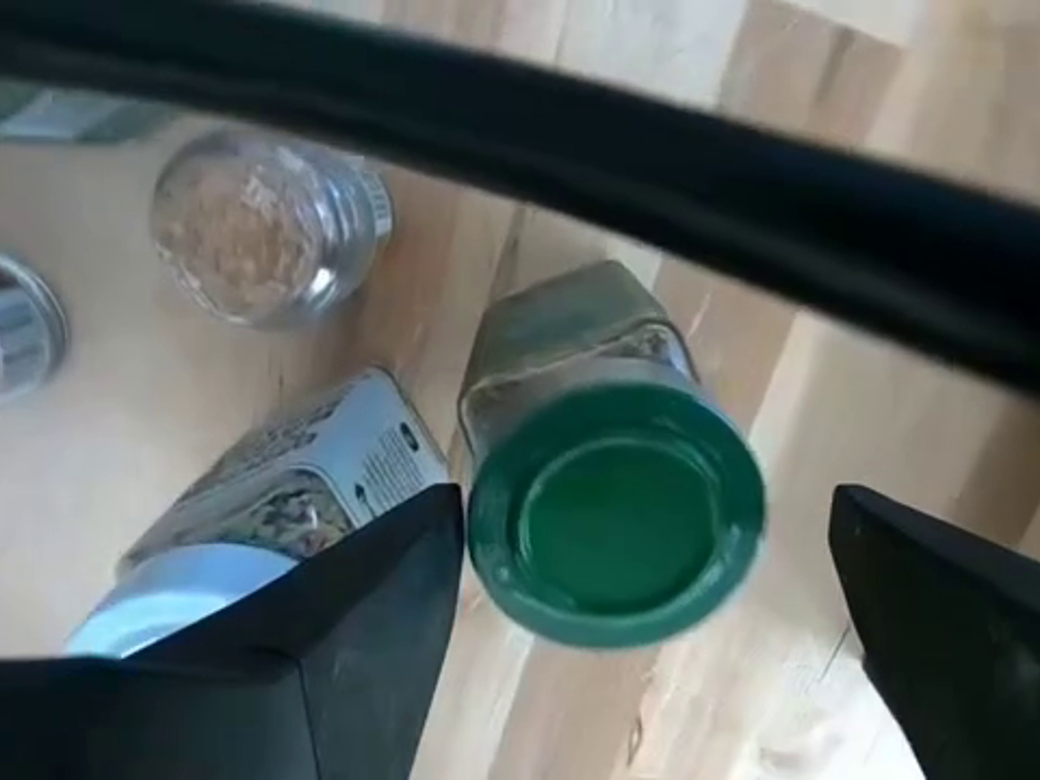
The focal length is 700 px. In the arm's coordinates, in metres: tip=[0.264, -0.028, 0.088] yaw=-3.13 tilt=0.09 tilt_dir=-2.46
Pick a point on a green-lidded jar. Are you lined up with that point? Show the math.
Green-lidded jar: pixel (616, 510)
Where the gripper would land: (648, 512)
Error right in the image: about -0.006 m
Error up in the image: about 0.003 m
Image right, in the arm's axes = (cos(yaw), sin(yaw)) = (cos(-3.13), sin(-3.13)) = (-1.000, -0.012)
Image up, in the arm's axes = (-sin(yaw), cos(yaw)) = (0.012, -1.000)
Move = error right * image right + error up * image up = -0.006 * (-1.000, -0.012) + 0.003 * (0.012, -1.000) = (0.006, -0.003) m
Goal = tip + move = (0.264, -0.028) + (0.006, -0.003) = (0.270, -0.031) m
Length of the move = sqrt(0.006^2 + (-0.003)^2) = 0.007 m
Lined up (within 0.02 m)? 0.007 < 0.02, so yes
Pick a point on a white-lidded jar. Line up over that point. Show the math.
White-lidded jar: pixel (250, 540)
Where the gripper would land: (648, 512)
Error right in the image: about -0.065 m
Error up in the image: about -0.008 m
Image right, in the arm's axes = (cos(yaw), sin(yaw)) = (cos(-3.13), sin(-3.13)) = (-1.000, -0.012)
Image up, in the arm's axes = (-sin(yaw), cos(yaw)) = (0.012, -1.000)
Move = error right * image right + error up * image up = -0.065 * (-1.000, -0.012) + (-0.008) * (0.012, -1.000) = (0.065, 0.009) m
Goal = tip + move = (0.264, -0.028) + (0.065, 0.009) = (0.329, -0.019) m
Length of the move = sqrt(0.065^2 + 0.009^2) = 0.066 m
Lined up before the move (within 0.02 m)? 0.066 >= 0.02, so no
